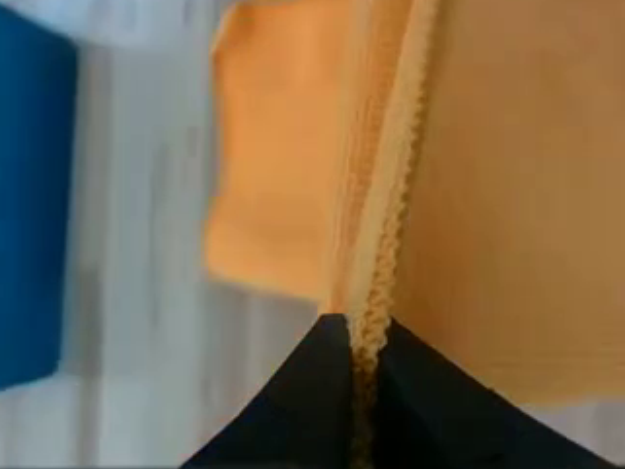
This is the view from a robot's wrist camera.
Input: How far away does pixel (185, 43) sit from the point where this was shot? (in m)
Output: 0.354
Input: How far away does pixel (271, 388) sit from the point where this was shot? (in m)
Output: 0.076
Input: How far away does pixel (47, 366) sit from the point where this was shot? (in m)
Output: 0.424
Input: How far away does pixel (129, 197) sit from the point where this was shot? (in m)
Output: 0.384
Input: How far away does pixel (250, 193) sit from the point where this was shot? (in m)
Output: 0.305
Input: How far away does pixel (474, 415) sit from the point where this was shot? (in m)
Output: 0.069
